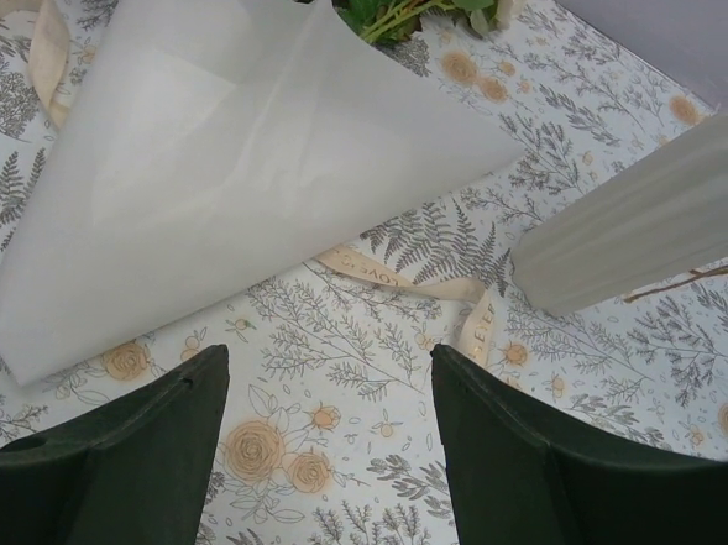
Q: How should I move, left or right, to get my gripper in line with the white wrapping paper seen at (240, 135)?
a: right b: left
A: b
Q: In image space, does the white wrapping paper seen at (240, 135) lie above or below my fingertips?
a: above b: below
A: a
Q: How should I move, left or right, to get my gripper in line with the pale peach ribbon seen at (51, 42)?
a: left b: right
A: a
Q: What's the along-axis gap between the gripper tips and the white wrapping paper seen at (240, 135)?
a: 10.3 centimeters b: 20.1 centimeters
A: b
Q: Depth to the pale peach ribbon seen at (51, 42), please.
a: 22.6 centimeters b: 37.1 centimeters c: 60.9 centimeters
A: b
